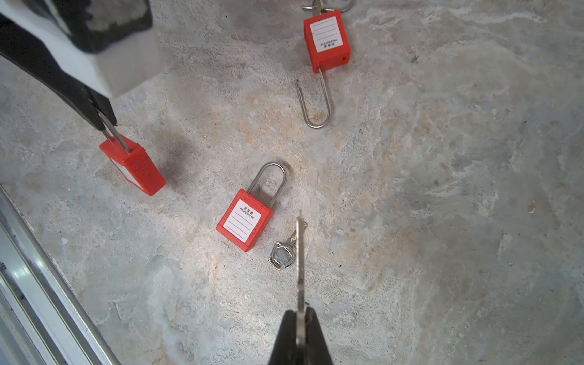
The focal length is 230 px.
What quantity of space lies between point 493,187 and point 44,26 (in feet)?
1.047

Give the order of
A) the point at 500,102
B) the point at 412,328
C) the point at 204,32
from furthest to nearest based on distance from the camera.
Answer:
the point at 204,32 > the point at 500,102 > the point at 412,328

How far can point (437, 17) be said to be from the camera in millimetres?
252

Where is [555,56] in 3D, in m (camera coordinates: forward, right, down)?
(0.234, 0.263, -0.118)

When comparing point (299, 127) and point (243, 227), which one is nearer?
point (243, 227)

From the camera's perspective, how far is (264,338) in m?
0.225

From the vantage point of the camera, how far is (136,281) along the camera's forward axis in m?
0.248

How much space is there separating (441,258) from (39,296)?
0.434 meters

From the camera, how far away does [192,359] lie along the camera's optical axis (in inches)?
9.06

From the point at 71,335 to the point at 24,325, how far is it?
0.059 m

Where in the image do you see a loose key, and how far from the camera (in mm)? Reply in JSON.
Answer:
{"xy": [280, 257], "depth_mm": 232}

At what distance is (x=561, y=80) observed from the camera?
0.754ft

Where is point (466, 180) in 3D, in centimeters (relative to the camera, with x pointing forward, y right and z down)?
(22.6, 17.4, -0.1)

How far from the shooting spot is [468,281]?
213 mm

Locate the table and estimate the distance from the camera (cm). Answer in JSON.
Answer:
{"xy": [439, 184], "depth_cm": 22.8}

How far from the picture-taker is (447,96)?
23.9 cm

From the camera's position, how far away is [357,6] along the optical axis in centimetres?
26.3

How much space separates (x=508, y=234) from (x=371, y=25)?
9.58 inches

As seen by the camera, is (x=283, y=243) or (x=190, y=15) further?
(x=190, y=15)
